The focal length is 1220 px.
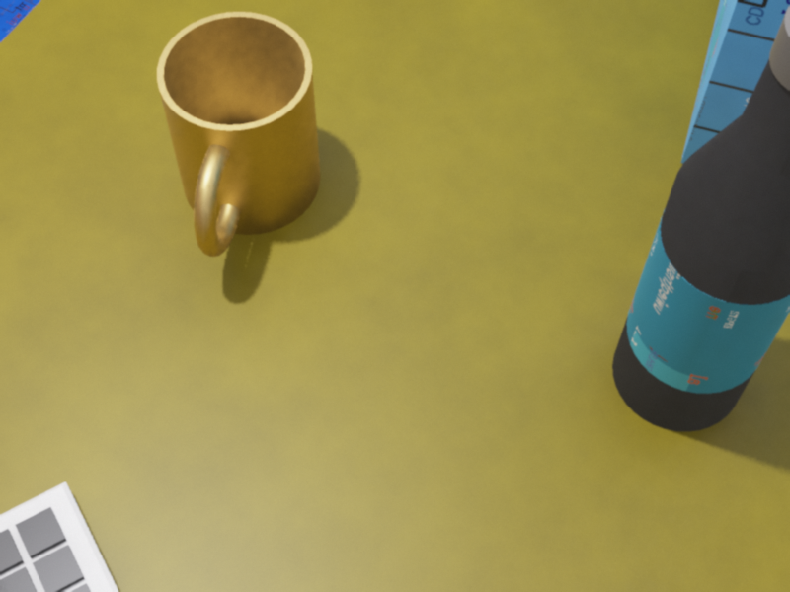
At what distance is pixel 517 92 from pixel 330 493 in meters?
0.246

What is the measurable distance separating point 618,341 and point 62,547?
0.260 m

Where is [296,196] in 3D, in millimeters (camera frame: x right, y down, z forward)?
(-48, -48, 595)

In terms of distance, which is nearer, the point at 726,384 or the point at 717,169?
the point at 717,169

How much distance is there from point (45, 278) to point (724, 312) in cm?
32.2

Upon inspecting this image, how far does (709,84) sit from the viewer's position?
57.5 cm

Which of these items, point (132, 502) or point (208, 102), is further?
point (208, 102)

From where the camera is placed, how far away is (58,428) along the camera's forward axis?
55.1 cm

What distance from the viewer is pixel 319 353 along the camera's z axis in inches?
22.49

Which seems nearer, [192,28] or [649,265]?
[649,265]

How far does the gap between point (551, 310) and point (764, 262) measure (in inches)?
6.46

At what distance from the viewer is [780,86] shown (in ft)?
1.249

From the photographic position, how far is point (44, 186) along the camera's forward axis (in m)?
0.618

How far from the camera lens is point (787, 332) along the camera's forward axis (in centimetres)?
57.9

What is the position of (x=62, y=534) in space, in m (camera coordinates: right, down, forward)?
(-0.138, 0.099, 0.508)

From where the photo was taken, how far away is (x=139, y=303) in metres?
0.584

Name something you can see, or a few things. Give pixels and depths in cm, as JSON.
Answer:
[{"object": "mug", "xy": [247, 158], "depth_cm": 55.1}]

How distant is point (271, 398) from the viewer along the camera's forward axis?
559 millimetres
